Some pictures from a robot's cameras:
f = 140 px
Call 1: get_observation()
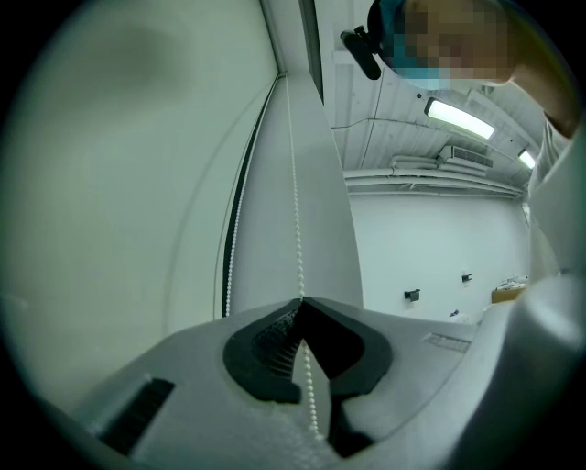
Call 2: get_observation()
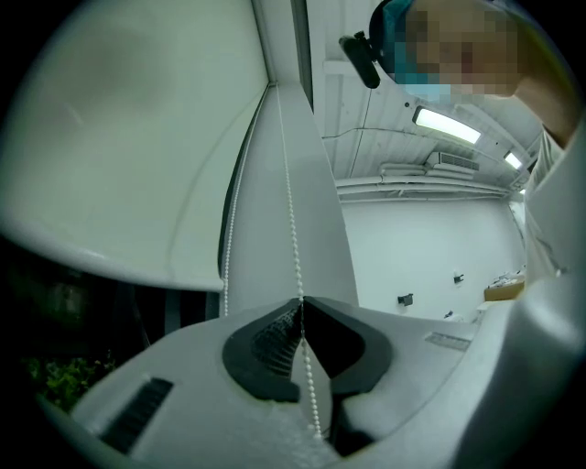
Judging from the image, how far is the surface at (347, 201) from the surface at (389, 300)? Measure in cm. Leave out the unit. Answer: 147.1
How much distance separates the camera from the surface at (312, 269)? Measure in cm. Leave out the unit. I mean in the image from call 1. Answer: 21.5
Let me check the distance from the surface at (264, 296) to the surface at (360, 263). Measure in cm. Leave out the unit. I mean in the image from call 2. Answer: 177.8
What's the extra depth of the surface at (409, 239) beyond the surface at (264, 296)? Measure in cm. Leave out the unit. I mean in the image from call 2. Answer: 152.4
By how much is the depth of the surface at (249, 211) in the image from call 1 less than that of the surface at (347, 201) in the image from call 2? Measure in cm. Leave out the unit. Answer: 165.4
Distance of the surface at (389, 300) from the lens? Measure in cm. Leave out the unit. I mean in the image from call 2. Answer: 148.7
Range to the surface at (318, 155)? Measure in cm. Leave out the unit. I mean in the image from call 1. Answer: 29.5
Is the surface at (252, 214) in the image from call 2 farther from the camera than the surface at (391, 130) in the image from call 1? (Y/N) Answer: N.
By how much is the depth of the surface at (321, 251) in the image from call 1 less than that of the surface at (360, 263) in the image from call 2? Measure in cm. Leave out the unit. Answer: 148.1
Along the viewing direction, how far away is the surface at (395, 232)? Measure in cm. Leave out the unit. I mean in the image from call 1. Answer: 170.9
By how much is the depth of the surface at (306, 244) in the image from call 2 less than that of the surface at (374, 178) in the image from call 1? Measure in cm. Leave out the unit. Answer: 133.2
